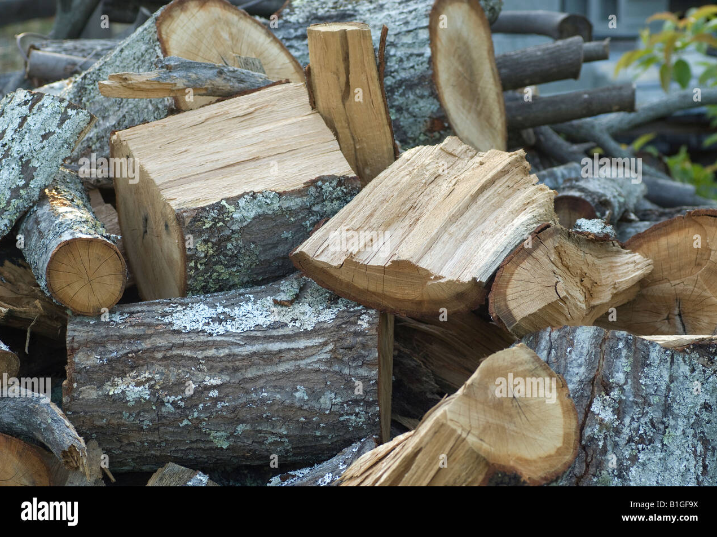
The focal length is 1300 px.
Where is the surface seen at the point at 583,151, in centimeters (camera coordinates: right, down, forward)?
(173, -90, 1005)

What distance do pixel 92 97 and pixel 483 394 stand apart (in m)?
3.50

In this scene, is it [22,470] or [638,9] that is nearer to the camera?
[22,470]

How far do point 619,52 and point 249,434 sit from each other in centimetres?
1367

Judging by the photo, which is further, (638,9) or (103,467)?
(638,9)

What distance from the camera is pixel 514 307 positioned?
407 centimetres

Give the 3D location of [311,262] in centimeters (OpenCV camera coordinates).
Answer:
(-16, -2, 432)

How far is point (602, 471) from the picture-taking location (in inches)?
138

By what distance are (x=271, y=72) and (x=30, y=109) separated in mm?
1686

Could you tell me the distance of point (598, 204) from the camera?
6320 millimetres

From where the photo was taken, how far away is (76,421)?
13.9 ft

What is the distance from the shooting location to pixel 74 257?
425cm

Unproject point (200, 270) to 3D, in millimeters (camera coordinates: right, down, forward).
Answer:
(-573, 8, 4731)

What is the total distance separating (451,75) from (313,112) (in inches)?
71.6

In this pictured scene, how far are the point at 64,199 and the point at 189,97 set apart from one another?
2.35ft

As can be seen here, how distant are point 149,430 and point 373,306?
85 centimetres

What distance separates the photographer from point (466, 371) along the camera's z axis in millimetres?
4965

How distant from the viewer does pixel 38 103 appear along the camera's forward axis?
16.6ft

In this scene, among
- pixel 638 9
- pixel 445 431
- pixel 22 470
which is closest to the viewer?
pixel 445 431

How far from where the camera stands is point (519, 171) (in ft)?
15.8

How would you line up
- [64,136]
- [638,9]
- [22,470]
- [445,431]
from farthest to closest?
1. [638,9]
2. [64,136]
3. [22,470]
4. [445,431]

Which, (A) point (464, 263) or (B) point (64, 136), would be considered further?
(B) point (64, 136)

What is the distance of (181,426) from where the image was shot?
14.0ft
